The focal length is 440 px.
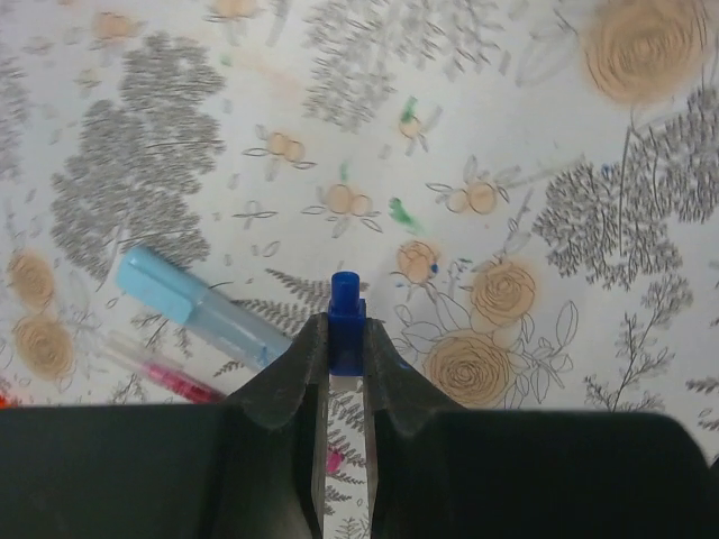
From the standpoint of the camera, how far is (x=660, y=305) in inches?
7.09

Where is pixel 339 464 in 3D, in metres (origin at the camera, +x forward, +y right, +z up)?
(0.232, -0.006, -0.101)

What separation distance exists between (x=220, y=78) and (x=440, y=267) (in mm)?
128

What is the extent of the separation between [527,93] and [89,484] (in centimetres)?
18.5

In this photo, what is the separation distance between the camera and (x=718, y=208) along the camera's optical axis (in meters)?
0.167

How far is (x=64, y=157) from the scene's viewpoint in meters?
0.218

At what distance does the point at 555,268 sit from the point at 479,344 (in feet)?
0.153

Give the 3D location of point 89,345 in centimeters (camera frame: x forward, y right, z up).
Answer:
(24.6, -14.7, -4.0)

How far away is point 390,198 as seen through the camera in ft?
0.627

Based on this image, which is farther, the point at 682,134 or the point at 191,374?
the point at 191,374

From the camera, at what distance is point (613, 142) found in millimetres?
168

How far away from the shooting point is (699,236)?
0.560ft

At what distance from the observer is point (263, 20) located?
18.3 centimetres

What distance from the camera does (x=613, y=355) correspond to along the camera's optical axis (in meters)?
0.189

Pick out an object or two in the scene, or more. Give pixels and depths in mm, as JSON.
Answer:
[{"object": "thin maroon-red pen", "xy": [170, 376], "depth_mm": 233}, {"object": "small dark blue pen cap", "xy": [346, 303], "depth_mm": 138}, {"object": "chunky light-blue marker", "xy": [202, 309], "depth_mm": 208}]

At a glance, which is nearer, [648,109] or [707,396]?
[648,109]

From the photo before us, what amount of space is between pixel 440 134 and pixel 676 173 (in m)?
0.091

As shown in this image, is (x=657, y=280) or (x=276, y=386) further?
(x=657, y=280)
